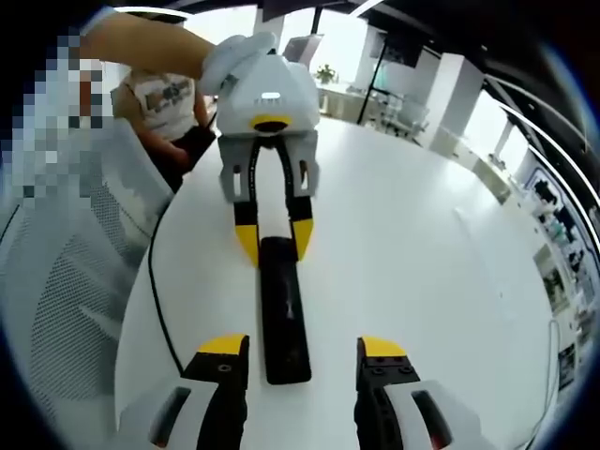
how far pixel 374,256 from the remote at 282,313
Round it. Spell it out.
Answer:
Six inches
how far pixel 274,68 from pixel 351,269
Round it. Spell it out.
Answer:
Eight inches
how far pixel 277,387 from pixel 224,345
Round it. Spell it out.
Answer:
Four inches
